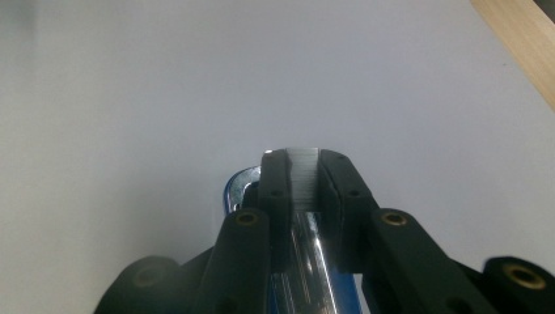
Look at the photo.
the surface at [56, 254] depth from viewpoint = 14.2cm.
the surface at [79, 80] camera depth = 18.9cm.
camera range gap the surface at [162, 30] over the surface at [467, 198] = 4.5cm.
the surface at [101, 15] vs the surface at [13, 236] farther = The surface at [101, 15].
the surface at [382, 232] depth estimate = 6.5cm.
